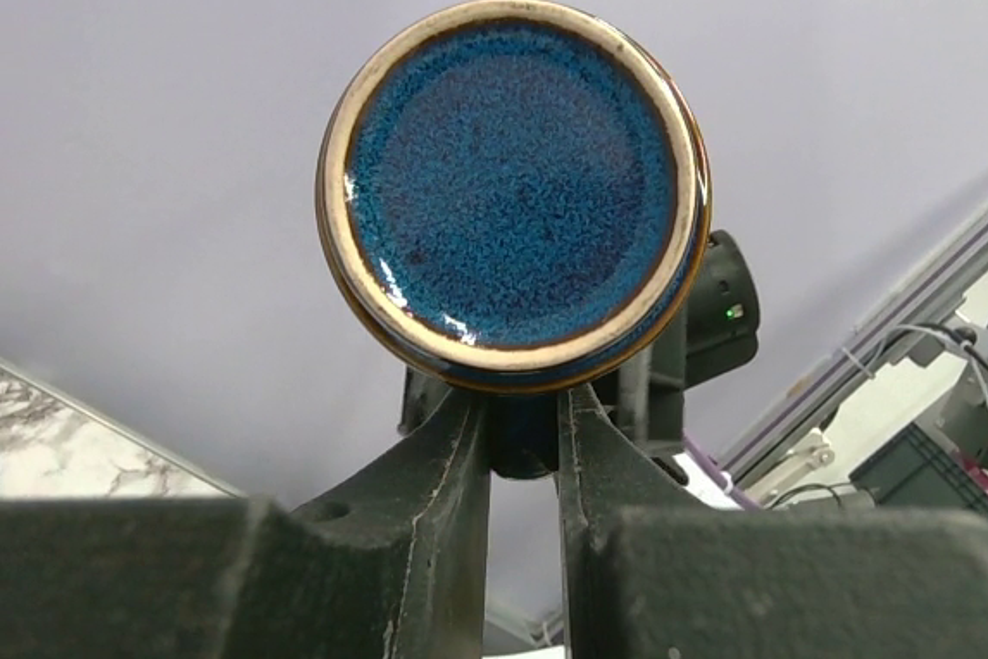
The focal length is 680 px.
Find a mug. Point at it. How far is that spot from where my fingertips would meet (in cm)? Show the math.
Where the fingertips would meet: at (527, 383), depth ≈ 14.9 cm
Mug: at (511, 195), depth ≈ 10.1 cm
Ahead = object depth - fingertip depth = 10.1 - 14.9 = -4.8 cm
Right of the fingertips ≈ 0.0 cm
Down from the fingertips ≈ -3.4 cm
Straight-line distance = √(ahead² + right² + down²) = √((-4.8)² + 0.0² + (-3.4)²) = 5.9 cm
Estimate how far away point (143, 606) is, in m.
0.03
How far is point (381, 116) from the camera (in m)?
0.10
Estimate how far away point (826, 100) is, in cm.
62.7
